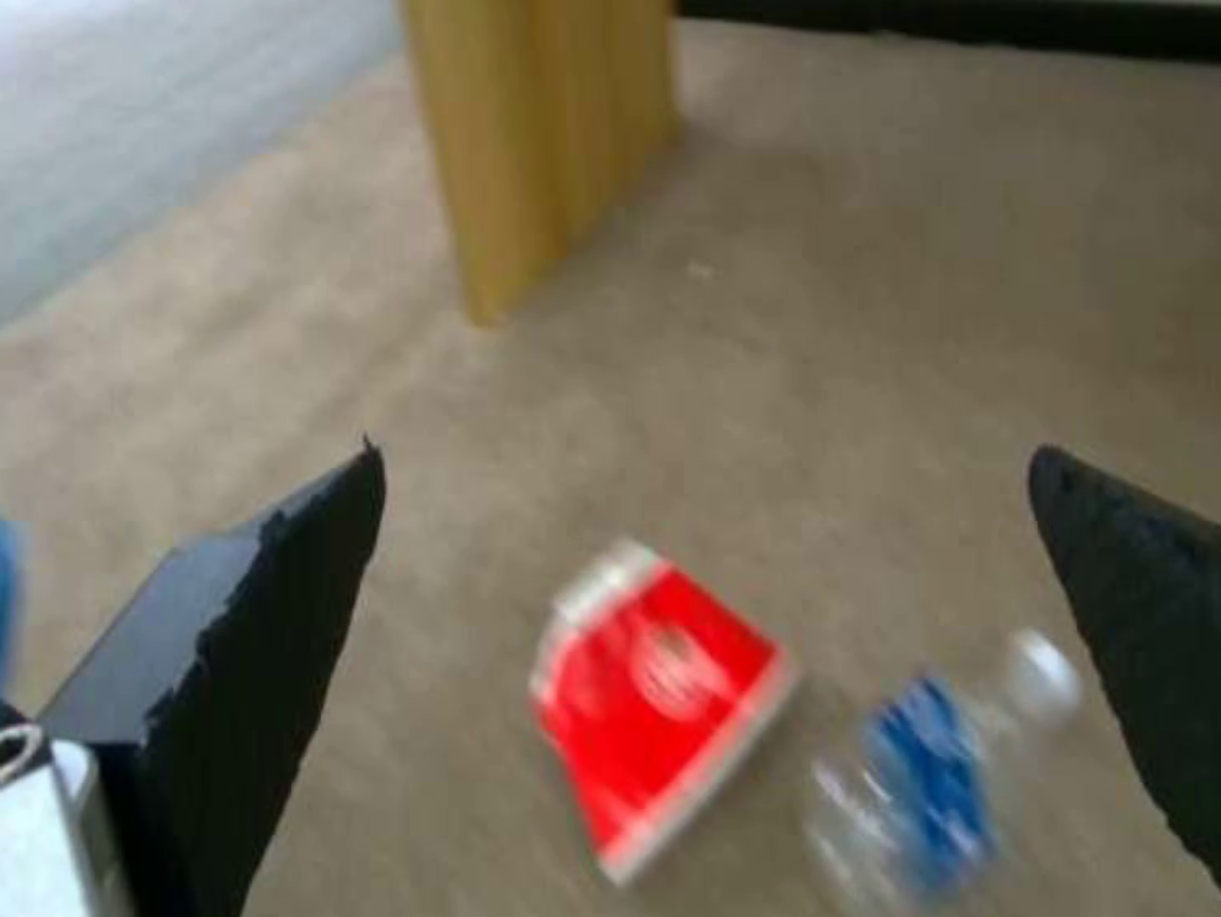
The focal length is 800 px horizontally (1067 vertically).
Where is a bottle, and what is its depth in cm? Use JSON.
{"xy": [909, 811], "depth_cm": 40.0}
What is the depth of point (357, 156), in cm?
104.5
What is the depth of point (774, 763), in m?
0.470
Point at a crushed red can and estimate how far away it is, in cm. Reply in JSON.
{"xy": [658, 688], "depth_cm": 44.4}
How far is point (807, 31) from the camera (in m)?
1.090
